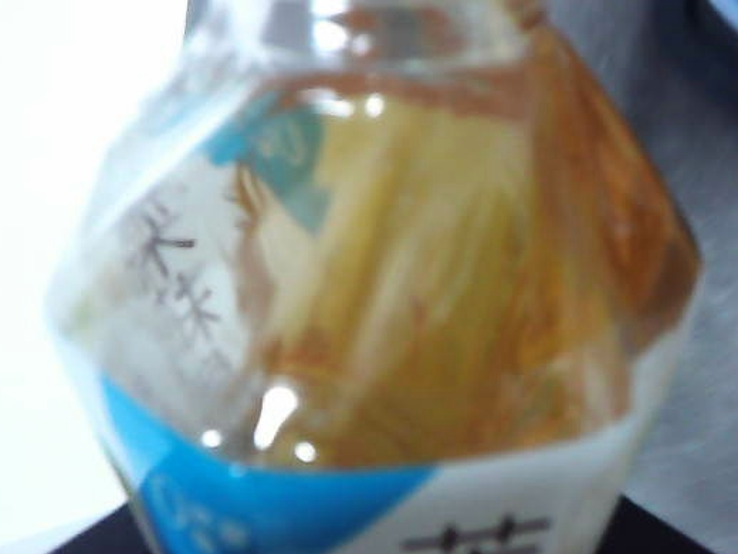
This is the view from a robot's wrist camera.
From the viewpoint of this photo, the point at [694, 220] is 10 inches away.
A string stretched from the point at [694, 220] to the point at [254, 546] would measure 8 inches.
Relative to the camera, the point at [681, 115] sits at a depth of 9 inches.
Comparing the point at [188, 466] and the point at [21, 4], the more distant object is the point at [21, 4].
The camera's distance to the point at [344, 361] comes out to 9 inches.
The point at [454, 512] sits 4 inches from the camera.
